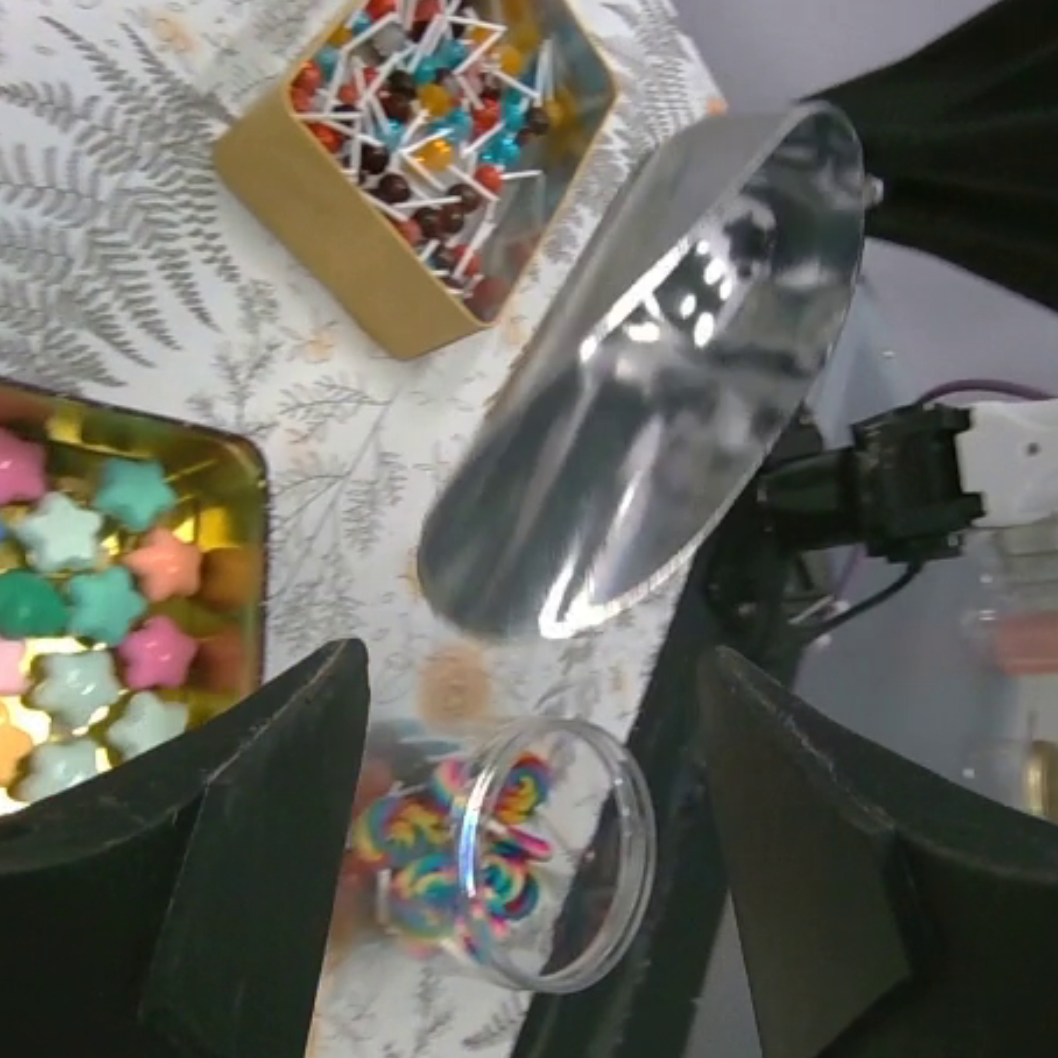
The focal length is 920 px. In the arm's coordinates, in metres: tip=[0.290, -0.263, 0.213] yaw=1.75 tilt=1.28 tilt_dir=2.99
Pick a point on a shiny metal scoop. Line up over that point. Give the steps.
Shiny metal scoop: at (683, 341)
Where the gripper would land: (101, 719)
Gap right in the picture ≈ 0.018 m
Gap up in the picture ≈ 0.058 m
Picture right, in the arm's axes = (cos(yaw), sin(yaw)) = (cos(1.75), sin(1.75)) = (-0.178, 0.984)
Picture up, in the arm's axes = (-sin(yaw), cos(yaw)) = (-0.984, -0.178)
Move = gap right · picture right + gap up · picture up = 0.018 · (-0.178, 0.984) + 0.058 · (-0.984, -0.178) = (-0.060, 0.007) m
New position = tip + move = (0.290, -0.263) + (-0.060, 0.007) = (0.230, -0.256) m
Distance to move = √((-0.060)² + 0.007²) = 0.060 m
Lined up to begin with (within 0.02 m)? 0.060 ≥ 0.02, so no
